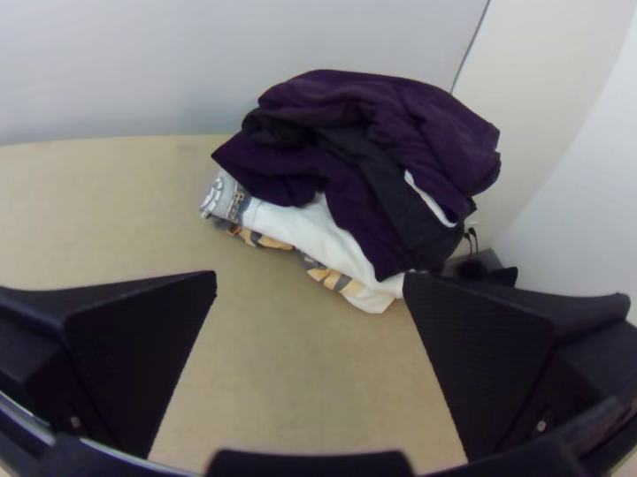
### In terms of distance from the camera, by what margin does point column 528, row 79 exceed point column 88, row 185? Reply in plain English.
The camera's distance to point column 528, row 79 is greater than its distance to point column 88, row 185 by 295 mm.

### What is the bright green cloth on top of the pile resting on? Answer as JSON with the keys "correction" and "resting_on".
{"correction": "the cloth on top is dark purple, not bright green", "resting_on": "other clothes in the pile"}

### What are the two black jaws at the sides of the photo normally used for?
They are used to grip and pick up objects.

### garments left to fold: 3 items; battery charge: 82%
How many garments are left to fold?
3 items

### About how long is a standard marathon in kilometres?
About 42 kilometres

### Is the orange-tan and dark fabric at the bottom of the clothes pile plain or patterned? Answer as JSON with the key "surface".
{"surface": "patterned"}

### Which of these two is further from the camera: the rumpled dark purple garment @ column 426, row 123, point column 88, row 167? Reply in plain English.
Of the rumpled dark purple garment @ column 426, row 123 and point column 88, row 167, the more distant from the viewpoint is point column 88, row 167.

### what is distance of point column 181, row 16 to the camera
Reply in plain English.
The distance from the camera to point column 181, row 16 is 356 mm.

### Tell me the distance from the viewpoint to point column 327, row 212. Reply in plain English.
The distance between the camera and point column 327, row 212 comes out to 335 mm.

